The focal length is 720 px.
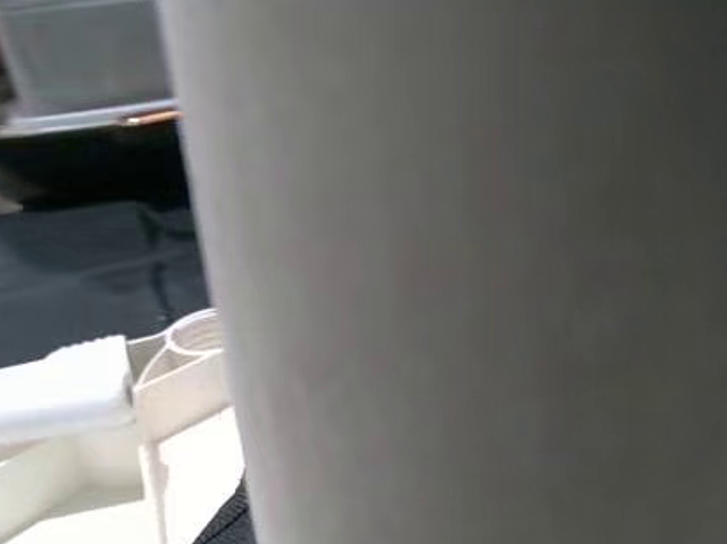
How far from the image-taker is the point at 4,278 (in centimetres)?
51.1

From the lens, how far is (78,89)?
0.63 metres

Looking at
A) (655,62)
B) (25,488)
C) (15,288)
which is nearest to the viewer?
(655,62)

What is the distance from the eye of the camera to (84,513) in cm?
25.9

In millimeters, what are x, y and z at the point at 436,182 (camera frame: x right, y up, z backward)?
(4, 5, -41)

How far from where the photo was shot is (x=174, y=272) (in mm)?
478

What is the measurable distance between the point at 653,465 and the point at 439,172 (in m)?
0.02

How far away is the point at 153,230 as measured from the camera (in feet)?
1.85

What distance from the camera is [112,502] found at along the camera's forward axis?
0.862ft

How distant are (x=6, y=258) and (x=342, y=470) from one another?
1.832ft

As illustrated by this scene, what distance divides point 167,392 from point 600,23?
0.885ft

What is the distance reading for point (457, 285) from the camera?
0.04 m

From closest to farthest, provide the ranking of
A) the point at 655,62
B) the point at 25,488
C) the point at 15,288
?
1. the point at 655,62
2. the point at 25,488
3. the point at 15,288

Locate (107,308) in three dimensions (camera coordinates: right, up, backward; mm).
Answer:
(-153, -23, -439)

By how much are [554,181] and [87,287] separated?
0.47 metres

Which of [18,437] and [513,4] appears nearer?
[513,4]

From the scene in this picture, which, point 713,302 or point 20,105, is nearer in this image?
point 713,302

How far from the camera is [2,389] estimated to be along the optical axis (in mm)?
268

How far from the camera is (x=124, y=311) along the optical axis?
433mm

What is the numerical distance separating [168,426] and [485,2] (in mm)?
273

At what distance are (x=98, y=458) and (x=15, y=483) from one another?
2.8 centimetres

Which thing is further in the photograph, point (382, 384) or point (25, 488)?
point (25, 488)

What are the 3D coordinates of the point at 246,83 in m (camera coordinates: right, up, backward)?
(-0.007, 0.011, -0.044)
